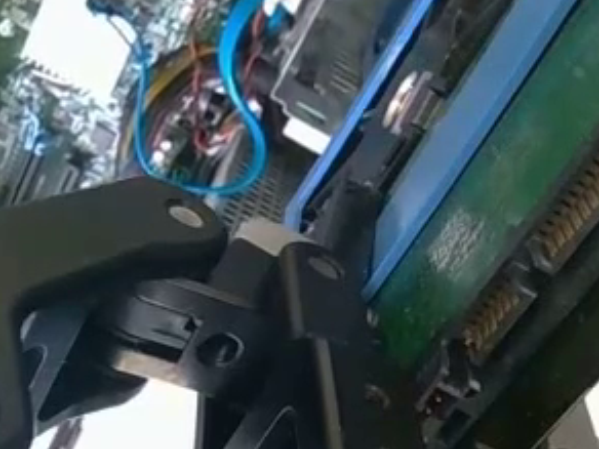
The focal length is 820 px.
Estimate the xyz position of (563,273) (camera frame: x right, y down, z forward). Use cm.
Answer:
(3.3, 0.6, 9.8)

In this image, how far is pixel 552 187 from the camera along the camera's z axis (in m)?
0.100

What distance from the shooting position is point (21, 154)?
1.463 ft

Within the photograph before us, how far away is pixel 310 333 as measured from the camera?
3.83 inches

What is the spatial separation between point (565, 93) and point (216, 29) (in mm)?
285

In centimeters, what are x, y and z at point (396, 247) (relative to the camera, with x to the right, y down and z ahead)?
(1.6, 0.4, 13.2)

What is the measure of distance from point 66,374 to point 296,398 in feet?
0.102

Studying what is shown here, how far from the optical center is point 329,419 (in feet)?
0.272

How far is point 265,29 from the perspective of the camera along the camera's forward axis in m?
0.355

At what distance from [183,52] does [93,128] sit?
0.096 m

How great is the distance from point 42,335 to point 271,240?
0.039m

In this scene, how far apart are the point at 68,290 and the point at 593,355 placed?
0.063 meters

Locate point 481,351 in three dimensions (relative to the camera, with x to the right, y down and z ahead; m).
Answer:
(0.024, 0.017, 0.106)

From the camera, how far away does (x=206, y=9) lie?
0.393 metres

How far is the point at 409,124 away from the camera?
160 millimetres

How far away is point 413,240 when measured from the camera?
0.431 feet

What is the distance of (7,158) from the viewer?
448mm

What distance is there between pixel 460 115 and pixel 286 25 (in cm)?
24.0
